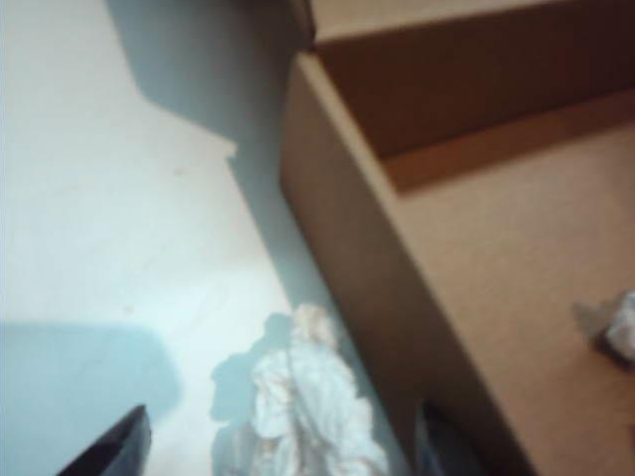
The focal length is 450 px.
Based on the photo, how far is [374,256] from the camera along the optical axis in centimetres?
10.4

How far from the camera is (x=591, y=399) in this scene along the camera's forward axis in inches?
5.66

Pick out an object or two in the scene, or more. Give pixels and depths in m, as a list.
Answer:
- paper ball (309,419): 0.091 m

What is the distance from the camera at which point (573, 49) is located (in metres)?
0.166

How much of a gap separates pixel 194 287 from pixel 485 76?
0.120 m

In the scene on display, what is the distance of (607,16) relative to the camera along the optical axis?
0.157 meters

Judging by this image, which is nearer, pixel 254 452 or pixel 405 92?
pixel 254 452

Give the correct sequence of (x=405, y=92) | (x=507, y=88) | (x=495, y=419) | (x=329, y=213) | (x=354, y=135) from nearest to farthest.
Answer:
1. (x=495, y=419)
2. (x=354, y=135)
3. (x=329, y=213)
4. (x=405, y=92)
5. (x=507, y=88)

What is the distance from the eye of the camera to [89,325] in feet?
0.421

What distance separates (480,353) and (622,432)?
0.098 m

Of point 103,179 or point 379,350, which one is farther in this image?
point 103,179

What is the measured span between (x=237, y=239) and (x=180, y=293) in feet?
0.081

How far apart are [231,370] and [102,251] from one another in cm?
5.3

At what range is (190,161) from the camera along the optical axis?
0.158 m

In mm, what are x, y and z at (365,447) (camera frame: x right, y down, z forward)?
(9, 40, 86)

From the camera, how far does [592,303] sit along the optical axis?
160mm

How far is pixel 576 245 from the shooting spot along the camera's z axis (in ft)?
0.559

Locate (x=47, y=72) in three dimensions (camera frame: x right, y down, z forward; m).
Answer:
(-0.096, -0.059, 0.163)
